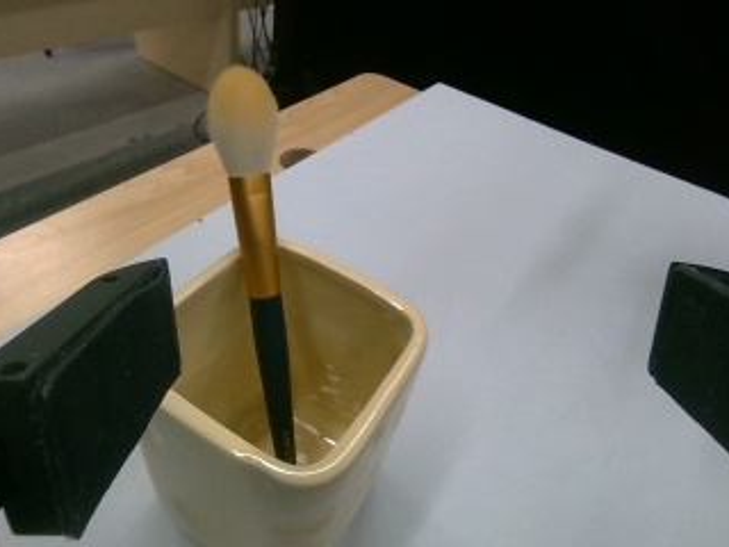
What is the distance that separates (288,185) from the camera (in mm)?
422

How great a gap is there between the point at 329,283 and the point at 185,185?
287 millimetres

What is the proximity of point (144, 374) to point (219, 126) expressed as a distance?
12.4 cm

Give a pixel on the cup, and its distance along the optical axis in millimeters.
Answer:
(224,479), 148 millimeters

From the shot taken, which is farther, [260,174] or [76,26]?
[76,26]

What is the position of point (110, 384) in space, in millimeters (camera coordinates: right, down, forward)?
(-34, 15, 66)

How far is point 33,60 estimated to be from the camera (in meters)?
1.981

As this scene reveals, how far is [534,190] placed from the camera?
475 mm

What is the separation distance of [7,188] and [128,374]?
1694mm

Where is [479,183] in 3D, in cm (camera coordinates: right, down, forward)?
(10.9, -8.5, 47.0)

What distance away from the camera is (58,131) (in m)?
1.657

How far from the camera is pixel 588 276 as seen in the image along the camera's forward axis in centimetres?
39.4

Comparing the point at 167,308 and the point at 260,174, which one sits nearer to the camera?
the point at 167,308

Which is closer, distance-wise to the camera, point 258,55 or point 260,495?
point 260,495

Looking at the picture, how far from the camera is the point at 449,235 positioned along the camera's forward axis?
404mm

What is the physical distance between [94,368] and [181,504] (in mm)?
154

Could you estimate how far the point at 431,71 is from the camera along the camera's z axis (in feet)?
3.985

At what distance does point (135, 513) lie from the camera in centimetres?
22.1
